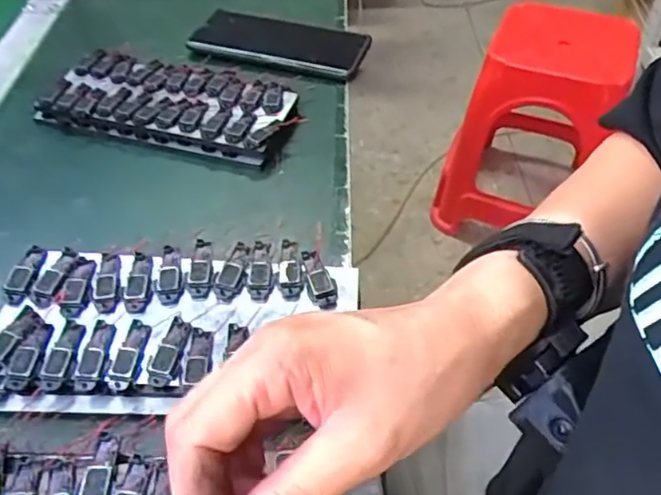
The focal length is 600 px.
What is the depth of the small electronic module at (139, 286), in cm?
35.3
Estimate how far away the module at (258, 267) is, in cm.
35.9
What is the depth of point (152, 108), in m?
0.49
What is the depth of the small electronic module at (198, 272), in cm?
35.8
